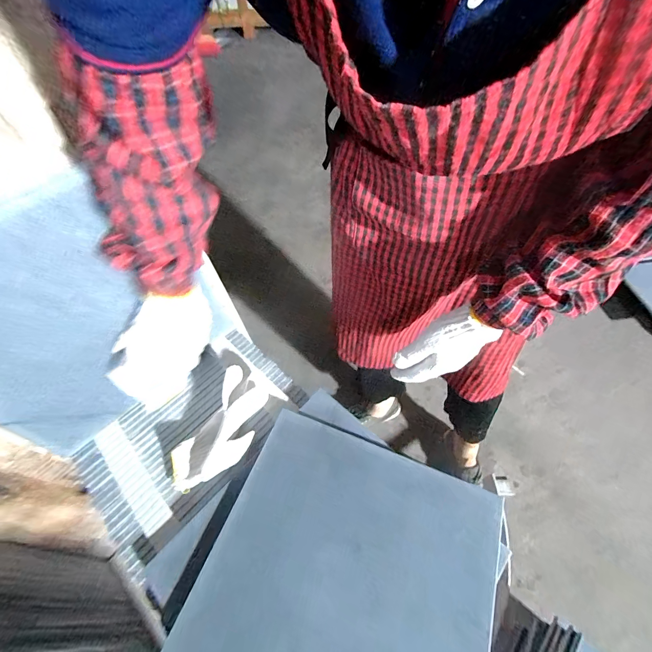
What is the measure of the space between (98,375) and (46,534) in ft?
1.113

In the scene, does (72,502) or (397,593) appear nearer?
(397,593)

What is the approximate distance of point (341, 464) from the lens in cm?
42.8

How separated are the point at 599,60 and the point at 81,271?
18.83 inches

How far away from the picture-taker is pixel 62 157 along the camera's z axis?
1.112 ft

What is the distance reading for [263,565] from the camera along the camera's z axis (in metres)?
0.370

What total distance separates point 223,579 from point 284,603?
7.3cm

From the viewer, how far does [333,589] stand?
0.356 m

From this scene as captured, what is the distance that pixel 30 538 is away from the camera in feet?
1.724

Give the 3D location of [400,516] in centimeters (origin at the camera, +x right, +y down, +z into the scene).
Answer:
(8.8, 22.6, 38.2)

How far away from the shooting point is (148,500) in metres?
0.429

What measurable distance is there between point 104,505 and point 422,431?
775mm

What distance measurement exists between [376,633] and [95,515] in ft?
1.734

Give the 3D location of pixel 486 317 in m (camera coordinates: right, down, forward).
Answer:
(0.175, -0.009, 0.349)

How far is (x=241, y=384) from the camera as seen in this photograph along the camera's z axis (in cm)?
48.5

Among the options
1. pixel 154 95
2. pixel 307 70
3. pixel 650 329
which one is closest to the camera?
pixel 154 95

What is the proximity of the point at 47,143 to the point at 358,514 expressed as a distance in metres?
0.532

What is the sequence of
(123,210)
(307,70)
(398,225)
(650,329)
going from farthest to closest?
(307,70) > (650,329) > (398,225) > (123,210)

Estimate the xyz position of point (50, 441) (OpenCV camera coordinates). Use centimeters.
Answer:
(-37.1, 15.7, 43.4)

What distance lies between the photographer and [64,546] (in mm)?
580

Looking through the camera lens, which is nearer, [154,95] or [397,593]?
[154,95]

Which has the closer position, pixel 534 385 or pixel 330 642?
pixel 330 642

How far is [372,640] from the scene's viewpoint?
329 mm
